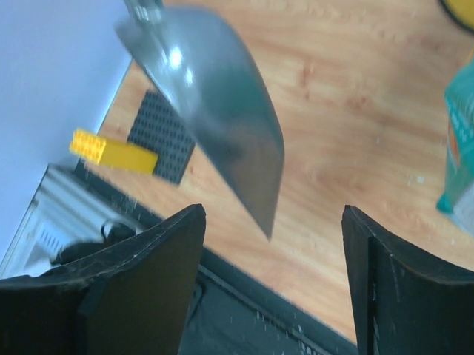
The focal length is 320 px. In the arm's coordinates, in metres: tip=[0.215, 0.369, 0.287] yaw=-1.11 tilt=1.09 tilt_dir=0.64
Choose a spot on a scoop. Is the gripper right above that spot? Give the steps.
Scoop: at (187, 49)
Going straight down, the gripper lands at: (349, 226)
Gap right in the picture ≈ -0.012 m
Gap up in the picture ≈ 0.059 m
Picture right, in the arm's axes = (cos(yaw), sin(yaw)) = (cos(-1.11), sin(-1.11)) = (0.445, -0.896)
Picture up, in the arm's axes = (-sin(yaw), cos(yaw)) = (0.896, 0.445)
Move = gap right · picture right + gap up · picture up = -0.012 · (0.445, -0.896) + 0.059 · (0.896, 0.445) = (0.048, 0.037) m
New position = tip + move = (0.215, 0.369) + (0.048, 0.037) = (0.263, 0.406) m
Length of the move = √(0.048² + 0.037²) = 0.061 m
Lined up (within 0.02 m)? 0.061 ≥ 0.02, so no
